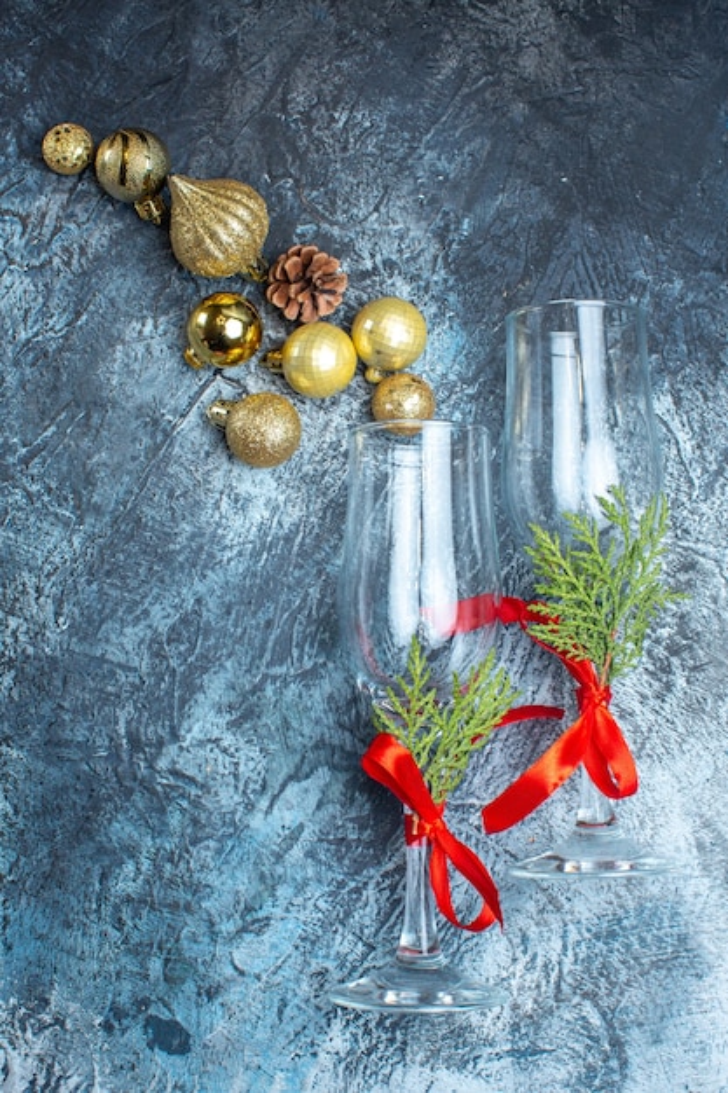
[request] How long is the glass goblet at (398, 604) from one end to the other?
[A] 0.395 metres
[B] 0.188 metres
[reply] [B]
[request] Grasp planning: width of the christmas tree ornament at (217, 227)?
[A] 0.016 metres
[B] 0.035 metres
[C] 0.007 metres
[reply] [B]
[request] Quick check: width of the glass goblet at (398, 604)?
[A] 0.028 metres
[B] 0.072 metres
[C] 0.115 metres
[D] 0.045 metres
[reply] [D]
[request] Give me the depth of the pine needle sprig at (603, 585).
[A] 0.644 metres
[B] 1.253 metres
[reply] [A]
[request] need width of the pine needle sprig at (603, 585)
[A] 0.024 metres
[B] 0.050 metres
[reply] [B]
